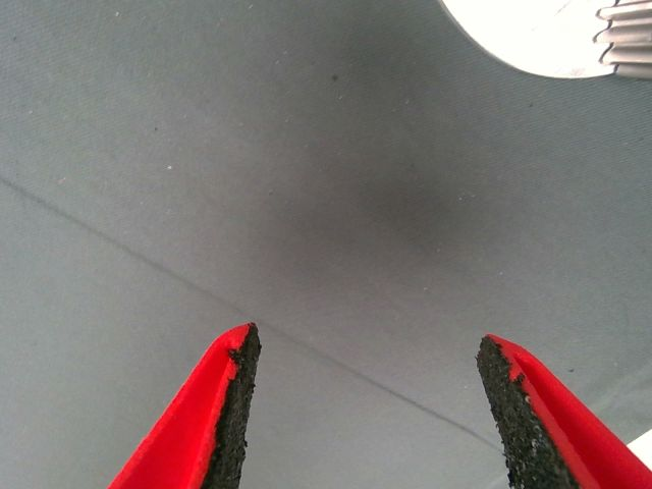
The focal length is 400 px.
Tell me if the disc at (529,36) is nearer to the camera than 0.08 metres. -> no
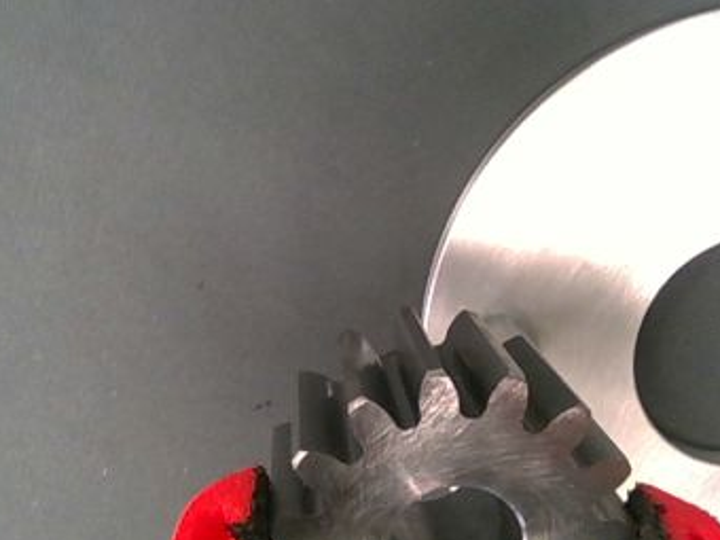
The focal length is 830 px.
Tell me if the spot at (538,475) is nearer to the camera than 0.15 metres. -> yes
